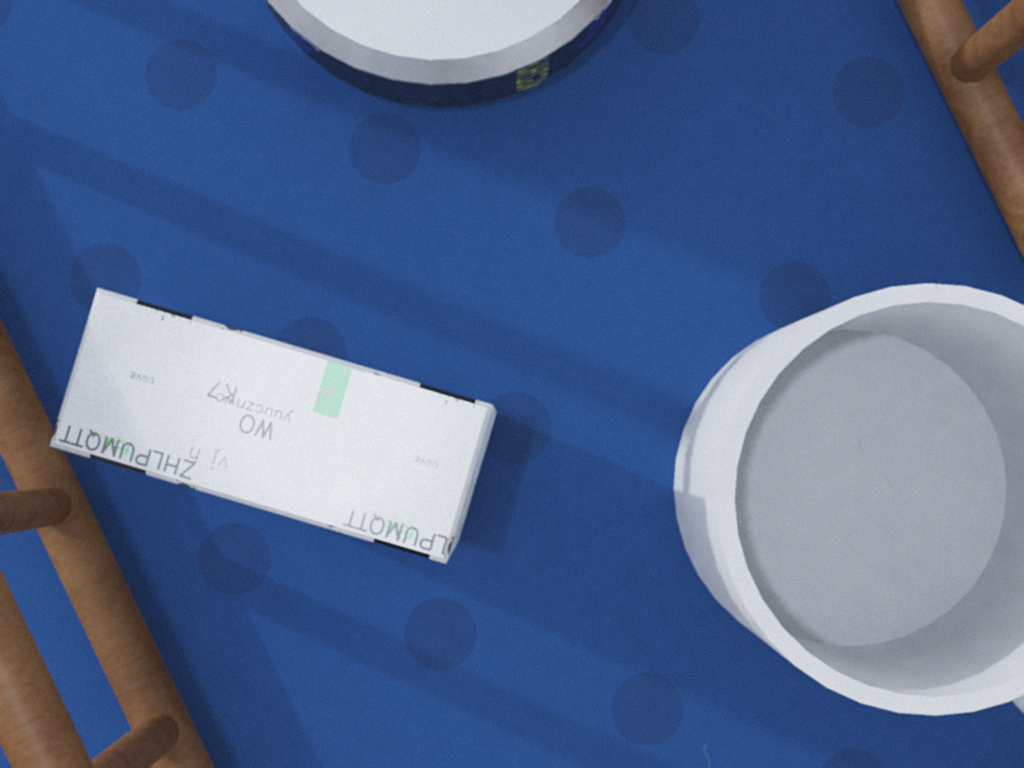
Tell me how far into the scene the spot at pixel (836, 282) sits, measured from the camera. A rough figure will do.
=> 408 mm.
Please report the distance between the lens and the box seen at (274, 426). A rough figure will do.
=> Approximately 327 mm.
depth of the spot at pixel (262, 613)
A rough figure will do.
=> Roughly 405 mm.
